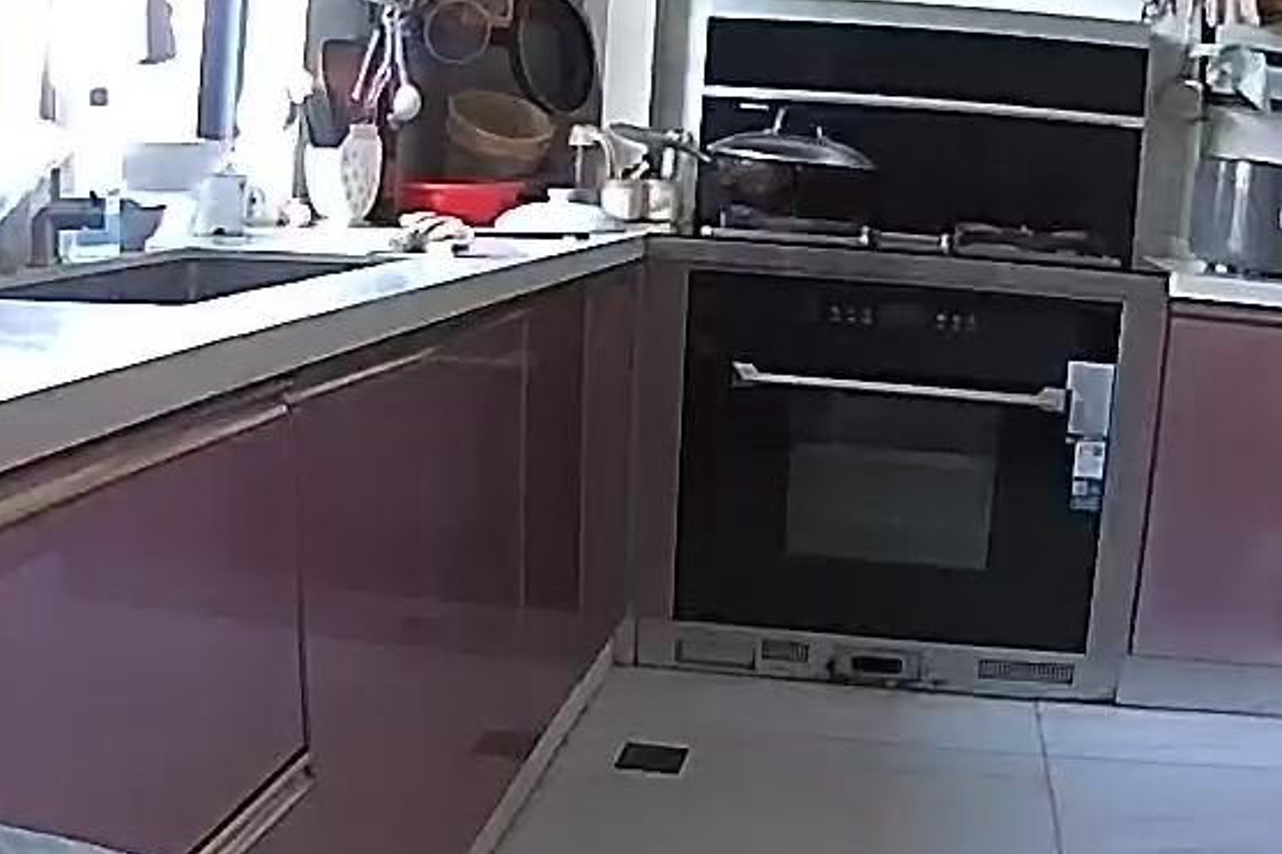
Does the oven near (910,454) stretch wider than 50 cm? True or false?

true

